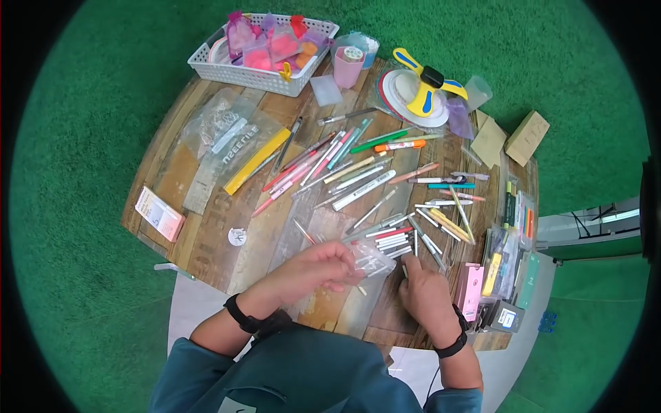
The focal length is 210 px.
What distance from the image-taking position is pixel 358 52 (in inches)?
14.00

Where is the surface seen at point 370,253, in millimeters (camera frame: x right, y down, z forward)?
(69, 83, 394)

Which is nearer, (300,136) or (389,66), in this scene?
(300,136)

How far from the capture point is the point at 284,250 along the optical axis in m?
0.39

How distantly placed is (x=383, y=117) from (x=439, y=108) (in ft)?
0.55

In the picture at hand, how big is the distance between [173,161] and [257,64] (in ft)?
1.00

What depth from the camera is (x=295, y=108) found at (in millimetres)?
434

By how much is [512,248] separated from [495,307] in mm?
154

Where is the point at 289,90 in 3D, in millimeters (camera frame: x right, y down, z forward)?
(-97, -266, 413)

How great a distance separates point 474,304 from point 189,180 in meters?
0.69

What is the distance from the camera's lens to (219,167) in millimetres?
395

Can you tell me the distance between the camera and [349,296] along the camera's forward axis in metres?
0.38

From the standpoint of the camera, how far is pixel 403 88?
17.11 inches

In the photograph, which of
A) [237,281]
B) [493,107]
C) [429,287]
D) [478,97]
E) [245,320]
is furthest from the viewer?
[493,107]

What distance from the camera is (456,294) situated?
0.39 m

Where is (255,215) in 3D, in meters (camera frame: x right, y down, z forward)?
(-0.149, 0.010, 0.388)

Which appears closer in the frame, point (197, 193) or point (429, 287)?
point (429, 287)

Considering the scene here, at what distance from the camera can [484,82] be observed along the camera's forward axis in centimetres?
38.0

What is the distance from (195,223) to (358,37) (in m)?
0.56

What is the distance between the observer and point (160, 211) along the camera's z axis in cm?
34.5

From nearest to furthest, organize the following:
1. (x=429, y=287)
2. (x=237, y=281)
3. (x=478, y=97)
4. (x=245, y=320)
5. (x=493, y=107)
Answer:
(x=245, y=320), (x=429, y=287), (x=237, y=281), (x=478, y=97), (x=493, y=107)

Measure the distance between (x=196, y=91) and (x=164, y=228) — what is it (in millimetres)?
362
